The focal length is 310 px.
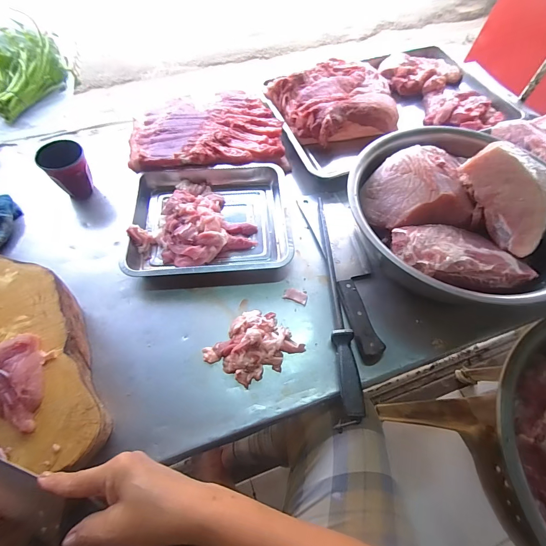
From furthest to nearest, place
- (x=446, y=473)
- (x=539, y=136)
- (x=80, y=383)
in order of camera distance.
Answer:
(x=446, y=473), (x=539, y=136), (x=80, y=383)

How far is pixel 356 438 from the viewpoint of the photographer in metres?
0.452

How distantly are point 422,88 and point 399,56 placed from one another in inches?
4.88

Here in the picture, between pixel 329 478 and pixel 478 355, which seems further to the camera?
pixel 478 355

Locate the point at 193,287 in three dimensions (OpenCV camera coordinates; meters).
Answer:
(-0.143, 0.027, 0.552)

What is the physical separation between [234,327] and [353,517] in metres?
0.300

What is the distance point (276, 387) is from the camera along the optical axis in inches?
18.34

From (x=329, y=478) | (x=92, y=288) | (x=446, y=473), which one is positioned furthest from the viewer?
(x=446, y=473)

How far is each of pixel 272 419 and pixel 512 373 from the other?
1.610ft

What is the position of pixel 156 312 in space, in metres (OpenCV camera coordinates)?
(-0.198, 0.068, 0.521)

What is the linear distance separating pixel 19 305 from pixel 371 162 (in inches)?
23.72

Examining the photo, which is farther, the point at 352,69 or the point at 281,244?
the point at 352,69

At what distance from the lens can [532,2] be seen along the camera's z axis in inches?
51.30

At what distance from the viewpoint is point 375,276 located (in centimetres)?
57.0

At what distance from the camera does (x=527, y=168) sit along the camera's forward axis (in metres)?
0.440

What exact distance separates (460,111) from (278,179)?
52.0 cm

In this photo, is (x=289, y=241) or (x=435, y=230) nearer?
(x=435, y=230)

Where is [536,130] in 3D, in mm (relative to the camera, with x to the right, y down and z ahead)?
(547, -295, 634)

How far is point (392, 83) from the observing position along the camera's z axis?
32.57 inches

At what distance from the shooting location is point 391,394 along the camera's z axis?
1.145 meters

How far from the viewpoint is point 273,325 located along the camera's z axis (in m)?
0.507

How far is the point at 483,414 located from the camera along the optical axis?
660mm

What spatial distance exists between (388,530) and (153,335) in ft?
1.407
